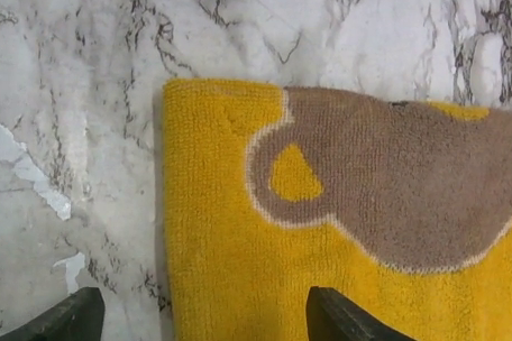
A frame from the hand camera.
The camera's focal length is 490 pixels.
How far apart are the jaw tips and the towel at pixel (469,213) in cm?
12.3
